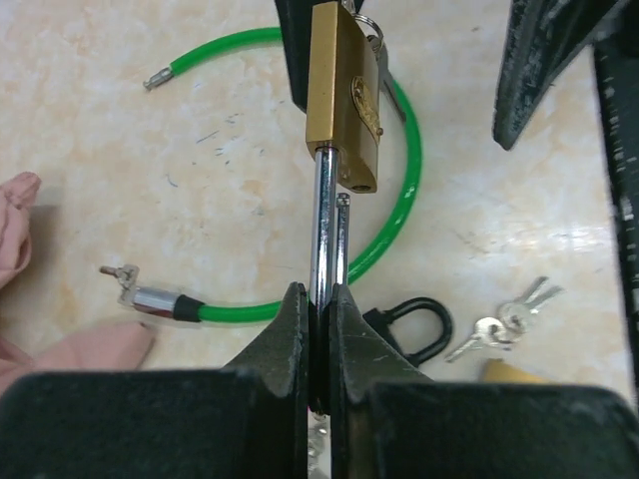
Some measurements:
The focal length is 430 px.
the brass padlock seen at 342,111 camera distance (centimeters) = 12.9
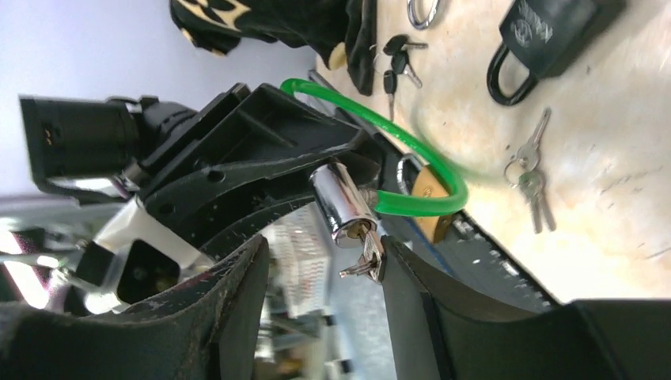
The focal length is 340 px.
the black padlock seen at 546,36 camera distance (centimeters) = 19.0
